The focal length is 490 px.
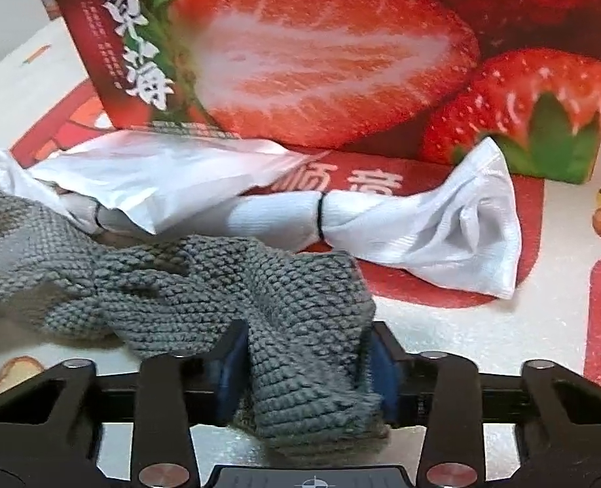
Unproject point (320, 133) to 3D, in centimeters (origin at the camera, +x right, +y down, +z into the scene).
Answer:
(1.0, -5.8, 25.4)

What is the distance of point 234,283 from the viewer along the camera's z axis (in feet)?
0.524

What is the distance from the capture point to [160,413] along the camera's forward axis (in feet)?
0.242

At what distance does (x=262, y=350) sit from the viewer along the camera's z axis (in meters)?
0.127

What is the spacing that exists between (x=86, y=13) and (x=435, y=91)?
0.204 m

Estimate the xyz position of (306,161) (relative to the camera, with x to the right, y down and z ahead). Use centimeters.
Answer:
(0.3, -4.4, 25.8)

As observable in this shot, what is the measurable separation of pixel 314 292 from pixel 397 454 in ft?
0.182

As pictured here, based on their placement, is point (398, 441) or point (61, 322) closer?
point (398, 441)

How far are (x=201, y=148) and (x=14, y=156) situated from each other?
0.184m

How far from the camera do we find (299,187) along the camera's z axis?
24.7 centimetres

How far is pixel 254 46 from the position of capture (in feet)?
0.736

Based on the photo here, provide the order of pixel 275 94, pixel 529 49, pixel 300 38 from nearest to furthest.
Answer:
pixel 529 49, pixel 300 38, pixel 275 94

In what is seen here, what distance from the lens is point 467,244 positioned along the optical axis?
0.170 m

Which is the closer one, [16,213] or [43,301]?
[43,301]

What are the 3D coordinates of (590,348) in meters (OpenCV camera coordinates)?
(0.107, 0.040, 0.156)

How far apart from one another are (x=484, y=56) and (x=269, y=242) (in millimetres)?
119

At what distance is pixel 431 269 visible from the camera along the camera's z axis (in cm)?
18.3

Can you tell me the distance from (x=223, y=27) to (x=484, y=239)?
0.518ft

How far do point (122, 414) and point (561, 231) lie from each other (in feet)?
0.620

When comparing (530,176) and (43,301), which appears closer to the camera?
(43,301)

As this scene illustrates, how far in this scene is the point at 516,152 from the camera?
211mm

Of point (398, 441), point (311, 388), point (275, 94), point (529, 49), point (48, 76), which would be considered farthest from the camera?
point (48, 76)

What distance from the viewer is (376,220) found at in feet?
0.615
